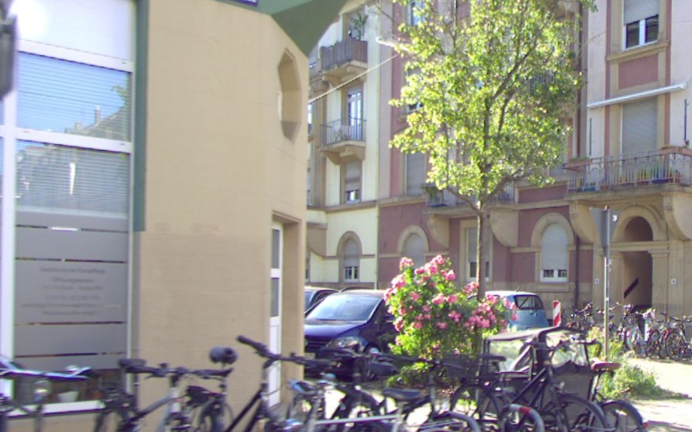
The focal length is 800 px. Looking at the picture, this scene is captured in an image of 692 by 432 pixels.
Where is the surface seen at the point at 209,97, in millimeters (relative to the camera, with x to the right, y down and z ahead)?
(-1232, -1042, 7690)

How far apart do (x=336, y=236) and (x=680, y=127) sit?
18.2 m

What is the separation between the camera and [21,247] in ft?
22.8

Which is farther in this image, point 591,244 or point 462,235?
point 462,235

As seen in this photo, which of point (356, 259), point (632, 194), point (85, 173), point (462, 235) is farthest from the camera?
point (356, 259)

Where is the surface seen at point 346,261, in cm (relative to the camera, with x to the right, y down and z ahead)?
(11, 201, 3616)

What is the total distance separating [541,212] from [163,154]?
2046 centimetres

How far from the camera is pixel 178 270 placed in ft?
24.3

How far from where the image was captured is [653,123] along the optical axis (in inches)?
892

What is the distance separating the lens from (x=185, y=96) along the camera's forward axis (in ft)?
24.8

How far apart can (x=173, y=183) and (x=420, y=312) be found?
4.67 metres

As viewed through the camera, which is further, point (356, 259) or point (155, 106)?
point (356, 259)

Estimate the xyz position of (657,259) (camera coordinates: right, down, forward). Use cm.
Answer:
(893, 117, 2189)

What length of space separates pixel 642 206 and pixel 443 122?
13.0 meters

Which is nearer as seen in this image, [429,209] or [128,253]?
[128,253]

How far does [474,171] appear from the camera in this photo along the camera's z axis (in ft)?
38.5

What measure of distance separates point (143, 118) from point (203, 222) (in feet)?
3.32

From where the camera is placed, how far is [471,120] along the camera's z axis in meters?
11.6

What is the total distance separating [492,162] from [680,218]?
1133 cm

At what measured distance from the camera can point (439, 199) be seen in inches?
1138

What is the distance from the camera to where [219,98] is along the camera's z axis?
7.75m

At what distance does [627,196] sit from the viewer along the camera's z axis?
75.1ft

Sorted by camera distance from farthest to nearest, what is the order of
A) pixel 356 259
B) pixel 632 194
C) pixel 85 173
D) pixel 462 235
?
pixel 356 259, pixel 462 235, pixel 632 194, pixel 85 173
